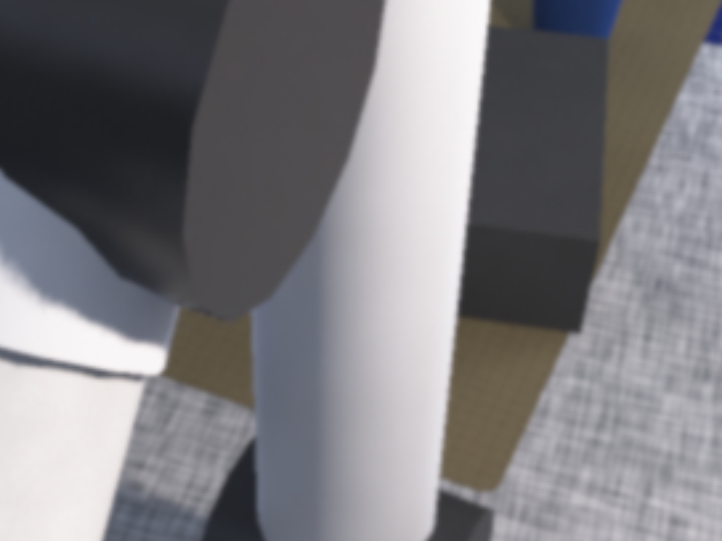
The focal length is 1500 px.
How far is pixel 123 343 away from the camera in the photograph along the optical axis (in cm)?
31.2

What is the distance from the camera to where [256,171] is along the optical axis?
1.022 ft

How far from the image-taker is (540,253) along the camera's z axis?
94.0 centimetres

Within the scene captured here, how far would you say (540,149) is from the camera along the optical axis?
98.8 cm

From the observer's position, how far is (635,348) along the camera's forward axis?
3.204ft

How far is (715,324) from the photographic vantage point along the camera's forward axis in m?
0.996

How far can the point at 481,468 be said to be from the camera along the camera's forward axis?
0.897 metres

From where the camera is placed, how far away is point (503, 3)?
1.263 m

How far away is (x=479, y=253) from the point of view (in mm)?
947
